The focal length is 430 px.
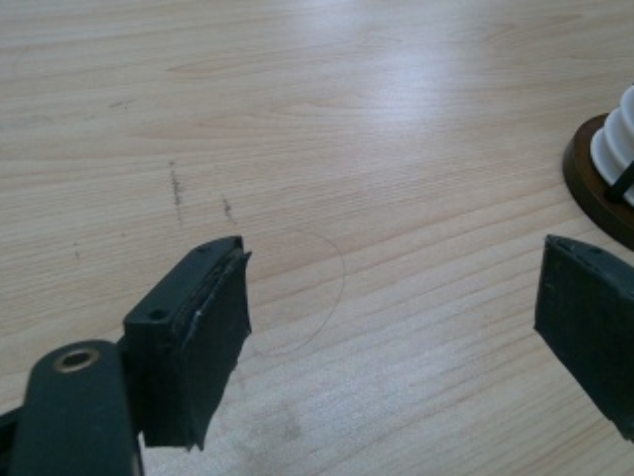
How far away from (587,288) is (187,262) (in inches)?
3.10

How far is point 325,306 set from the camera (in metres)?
0.173

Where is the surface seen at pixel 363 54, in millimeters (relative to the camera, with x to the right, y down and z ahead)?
(32, -123, 286)

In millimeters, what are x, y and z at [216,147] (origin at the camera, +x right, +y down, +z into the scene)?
(-51, -46, 226)

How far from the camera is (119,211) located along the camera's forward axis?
0.651 ft

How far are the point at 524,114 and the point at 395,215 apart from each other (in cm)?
12.2

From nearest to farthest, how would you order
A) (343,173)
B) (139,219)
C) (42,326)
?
(42,326), (139,219), (343,173)

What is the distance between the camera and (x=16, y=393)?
0.494ft

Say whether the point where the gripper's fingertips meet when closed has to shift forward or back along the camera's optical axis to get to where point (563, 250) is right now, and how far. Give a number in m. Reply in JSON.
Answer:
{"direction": "back", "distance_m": 0.024}

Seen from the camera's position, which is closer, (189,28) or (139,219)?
(139,219)

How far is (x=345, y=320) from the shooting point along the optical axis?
17.0 cm

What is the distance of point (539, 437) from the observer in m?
0.145

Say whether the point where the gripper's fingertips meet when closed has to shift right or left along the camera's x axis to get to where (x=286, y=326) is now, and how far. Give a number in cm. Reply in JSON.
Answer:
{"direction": "left", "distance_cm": 2.9}

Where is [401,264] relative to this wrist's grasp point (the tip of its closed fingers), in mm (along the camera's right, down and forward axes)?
(19, 4, 74)

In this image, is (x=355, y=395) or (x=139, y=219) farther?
(x=139, y=219)

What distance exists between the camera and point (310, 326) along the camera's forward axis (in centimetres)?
16.8

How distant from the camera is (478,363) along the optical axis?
6.31 inches

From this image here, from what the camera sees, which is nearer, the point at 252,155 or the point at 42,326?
the point at 42,326

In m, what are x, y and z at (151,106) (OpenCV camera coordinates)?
(-0.091, -0.073, 0.244)

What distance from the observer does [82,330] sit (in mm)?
164

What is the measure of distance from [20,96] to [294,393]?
0.222 m

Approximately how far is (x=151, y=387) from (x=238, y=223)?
0.435ft

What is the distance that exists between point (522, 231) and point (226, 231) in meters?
0.138

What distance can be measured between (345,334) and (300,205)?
6.7 cm

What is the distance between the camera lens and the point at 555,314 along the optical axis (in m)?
0.093

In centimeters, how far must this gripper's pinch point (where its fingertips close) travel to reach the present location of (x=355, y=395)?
6.3

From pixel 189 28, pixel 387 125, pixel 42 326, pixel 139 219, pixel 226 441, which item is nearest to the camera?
pixel 226 441
